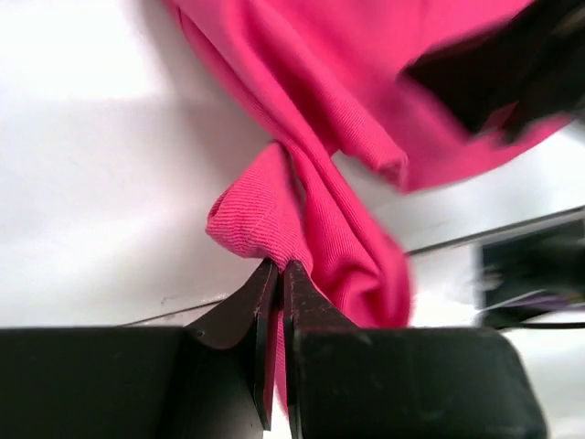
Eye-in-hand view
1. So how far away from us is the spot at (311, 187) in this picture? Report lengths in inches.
9.3
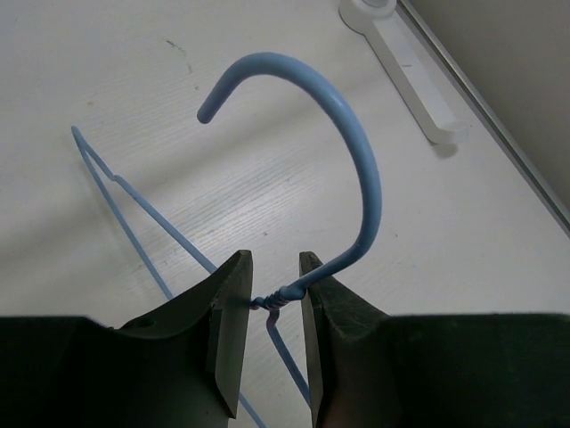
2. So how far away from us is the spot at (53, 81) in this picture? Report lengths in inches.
11.5
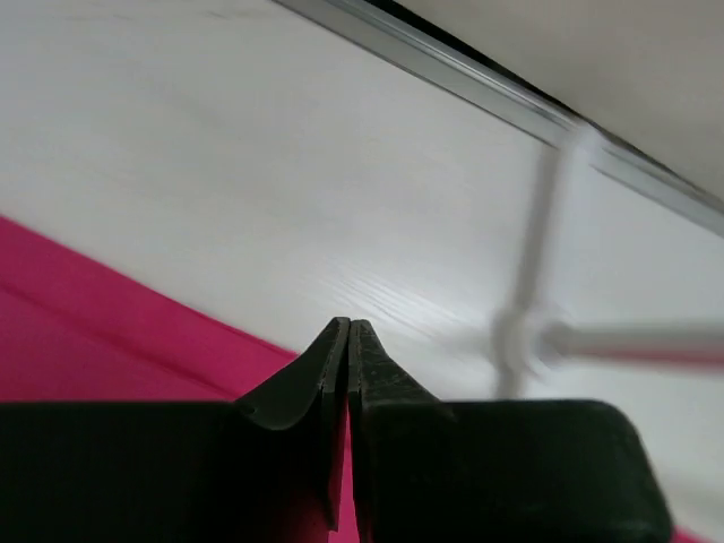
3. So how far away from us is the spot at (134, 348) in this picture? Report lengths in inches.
11.4
